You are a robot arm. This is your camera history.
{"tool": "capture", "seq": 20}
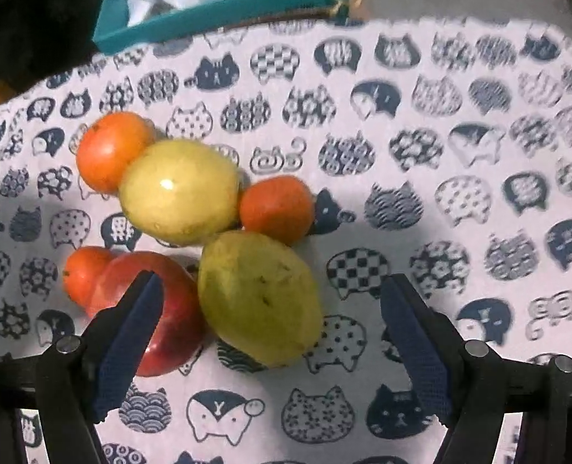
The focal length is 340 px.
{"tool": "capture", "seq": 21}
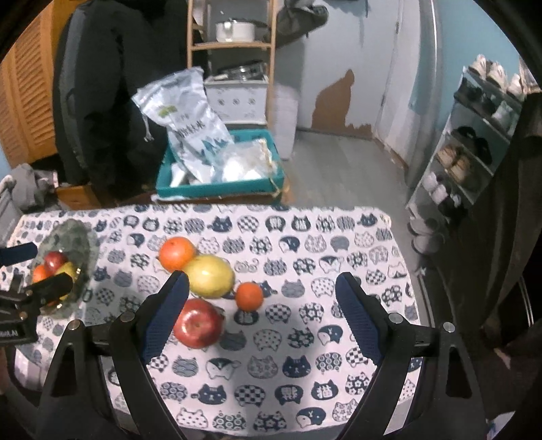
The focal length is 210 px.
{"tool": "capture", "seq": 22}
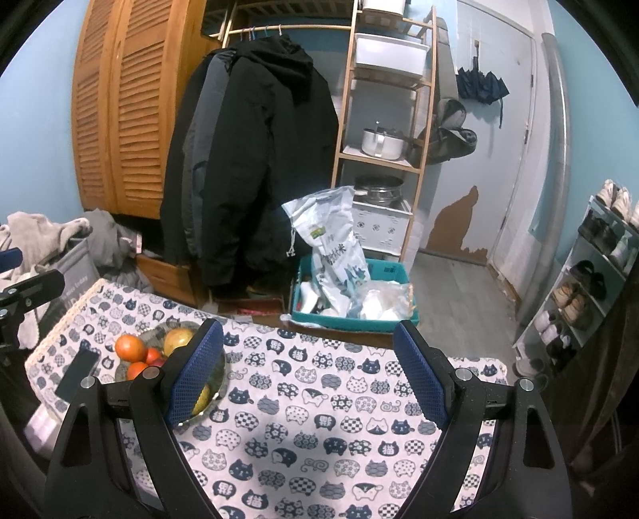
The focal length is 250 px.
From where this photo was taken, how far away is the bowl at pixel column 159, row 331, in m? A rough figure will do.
About 0.48 metres
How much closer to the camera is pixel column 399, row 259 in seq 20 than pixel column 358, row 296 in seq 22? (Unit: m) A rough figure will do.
0.46 metres
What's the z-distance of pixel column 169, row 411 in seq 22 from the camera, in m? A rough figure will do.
About 0.06 metres
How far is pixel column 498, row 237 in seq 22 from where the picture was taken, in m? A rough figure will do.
About 1.49 metres
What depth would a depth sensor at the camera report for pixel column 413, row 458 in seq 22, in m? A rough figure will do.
About 0.30 metres
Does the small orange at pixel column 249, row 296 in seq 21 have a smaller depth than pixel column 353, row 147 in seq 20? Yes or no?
No
